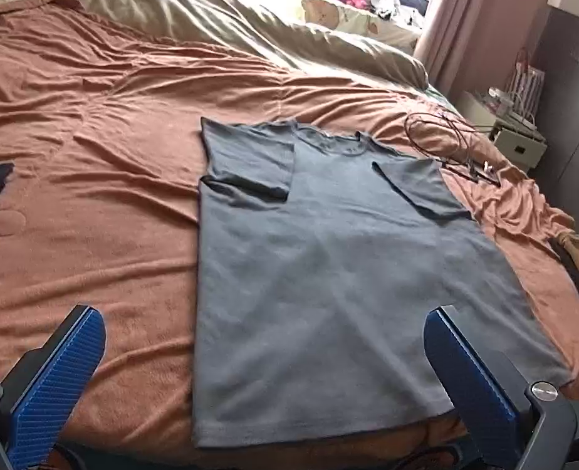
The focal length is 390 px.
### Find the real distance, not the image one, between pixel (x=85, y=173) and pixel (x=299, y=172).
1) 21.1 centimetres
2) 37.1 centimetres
2) 37.1 centimetres

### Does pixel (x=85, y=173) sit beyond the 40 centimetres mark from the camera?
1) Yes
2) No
1) Yes

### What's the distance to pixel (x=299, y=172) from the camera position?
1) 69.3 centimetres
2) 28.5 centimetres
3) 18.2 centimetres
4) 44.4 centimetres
1) 69.3 centimetres

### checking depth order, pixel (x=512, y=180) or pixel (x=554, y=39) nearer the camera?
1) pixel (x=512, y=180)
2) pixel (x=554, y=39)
1) pixel (x=512, y=180)

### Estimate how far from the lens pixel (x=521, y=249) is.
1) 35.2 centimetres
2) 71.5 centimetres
2) 71.5 centimetres

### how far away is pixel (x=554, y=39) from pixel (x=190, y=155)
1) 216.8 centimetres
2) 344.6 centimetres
1) 216.8 centimetres

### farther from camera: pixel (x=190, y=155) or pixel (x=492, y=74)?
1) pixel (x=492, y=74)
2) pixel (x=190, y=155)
1) pixel (x=492, y=74)

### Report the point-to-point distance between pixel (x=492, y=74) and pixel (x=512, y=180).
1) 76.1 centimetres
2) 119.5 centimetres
2) 119.5 centimetres

